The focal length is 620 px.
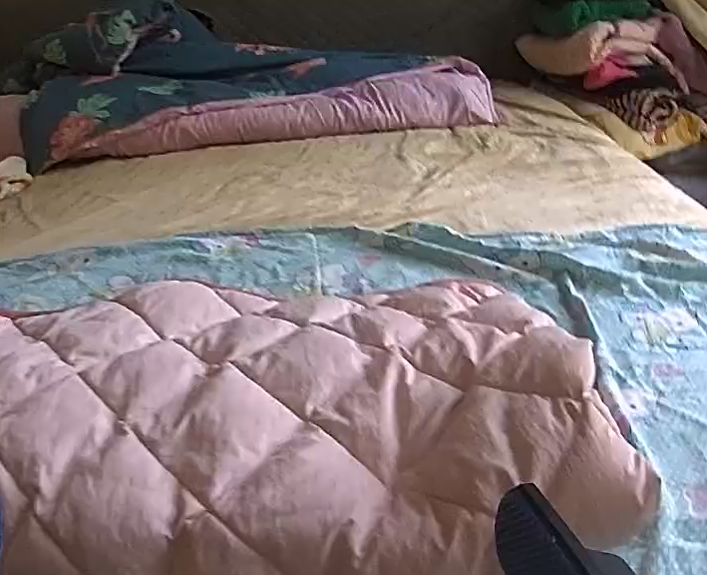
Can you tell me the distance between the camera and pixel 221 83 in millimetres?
1497

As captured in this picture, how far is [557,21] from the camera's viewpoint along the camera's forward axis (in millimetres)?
1780

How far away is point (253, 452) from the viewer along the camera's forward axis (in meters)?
0.293

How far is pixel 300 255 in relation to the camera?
2.522 feet

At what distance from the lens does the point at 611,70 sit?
1597 millimetres

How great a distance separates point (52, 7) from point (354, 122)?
1458 millimetres

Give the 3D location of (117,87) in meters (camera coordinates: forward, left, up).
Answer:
(1.468, 0.605, 0.538)

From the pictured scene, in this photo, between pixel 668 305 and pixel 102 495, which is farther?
pixel 668 305

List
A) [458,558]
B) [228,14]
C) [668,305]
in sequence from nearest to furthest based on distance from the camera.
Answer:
[458,558], [668,305], [228,14]

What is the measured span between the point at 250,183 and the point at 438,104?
1.815 ft

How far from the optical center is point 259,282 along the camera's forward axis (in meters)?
0.713

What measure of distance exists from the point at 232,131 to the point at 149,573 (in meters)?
1.270

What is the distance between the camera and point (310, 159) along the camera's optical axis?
4.041 feet

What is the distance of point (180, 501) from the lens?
270mm

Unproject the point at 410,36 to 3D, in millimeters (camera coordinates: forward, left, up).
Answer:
(2039, -224, 883)

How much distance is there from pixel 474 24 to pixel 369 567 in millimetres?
2121

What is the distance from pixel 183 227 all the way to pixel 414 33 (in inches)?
58.16

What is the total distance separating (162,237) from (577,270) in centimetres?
57.4

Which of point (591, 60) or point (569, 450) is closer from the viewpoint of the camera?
point (569, 450)

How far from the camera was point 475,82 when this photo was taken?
144.3cm

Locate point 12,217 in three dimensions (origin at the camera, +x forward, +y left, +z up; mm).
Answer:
(1103, 687, 152)

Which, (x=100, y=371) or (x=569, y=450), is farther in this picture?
(x=100, y=371)

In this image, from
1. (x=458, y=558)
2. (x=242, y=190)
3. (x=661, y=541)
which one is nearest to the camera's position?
(x=458, y=558)
